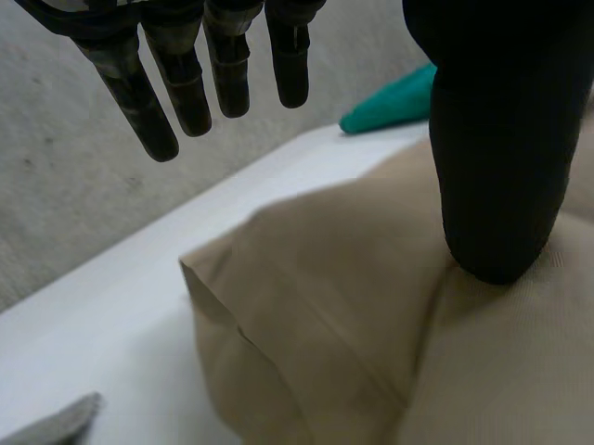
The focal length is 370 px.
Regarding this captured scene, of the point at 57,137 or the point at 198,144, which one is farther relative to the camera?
the point at 198,144

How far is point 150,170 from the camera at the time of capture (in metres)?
0.591

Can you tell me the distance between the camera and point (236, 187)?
59.1cm

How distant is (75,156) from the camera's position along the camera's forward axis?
1.672 feet

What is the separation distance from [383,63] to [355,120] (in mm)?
734

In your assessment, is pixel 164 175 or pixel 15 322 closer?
pixel 15 322

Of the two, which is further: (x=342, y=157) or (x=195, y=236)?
(x=342, y=157)

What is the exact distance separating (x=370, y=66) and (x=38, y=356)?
1117 millimetres

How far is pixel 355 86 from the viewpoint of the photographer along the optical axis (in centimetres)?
105.4

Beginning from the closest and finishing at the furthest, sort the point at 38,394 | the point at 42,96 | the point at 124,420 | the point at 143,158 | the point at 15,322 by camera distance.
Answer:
the point at 124,420, the point at 38,394, the point at 15,322, the point at 42,96, the point at 143,158

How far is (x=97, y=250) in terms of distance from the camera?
52.9 centimetres

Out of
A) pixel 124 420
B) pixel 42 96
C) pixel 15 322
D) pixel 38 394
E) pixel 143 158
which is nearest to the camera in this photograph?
pixel 124 420

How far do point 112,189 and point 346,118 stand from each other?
1.257ft

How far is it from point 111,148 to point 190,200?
5.93 inches

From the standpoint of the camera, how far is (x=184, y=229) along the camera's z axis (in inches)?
18.60

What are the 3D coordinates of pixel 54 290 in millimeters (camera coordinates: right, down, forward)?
(-299, 80, 444)

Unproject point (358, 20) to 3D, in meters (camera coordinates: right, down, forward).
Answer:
(0.181, -0.610, 1.076)

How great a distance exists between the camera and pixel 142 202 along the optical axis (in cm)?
58.0

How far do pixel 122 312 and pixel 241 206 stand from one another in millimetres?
209

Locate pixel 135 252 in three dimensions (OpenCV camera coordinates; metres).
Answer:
(-0.206, 0.034, 0.460)

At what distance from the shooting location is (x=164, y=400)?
182 millimetres

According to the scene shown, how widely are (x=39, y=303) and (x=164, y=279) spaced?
7.92 inches

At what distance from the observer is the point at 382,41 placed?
3.875ft
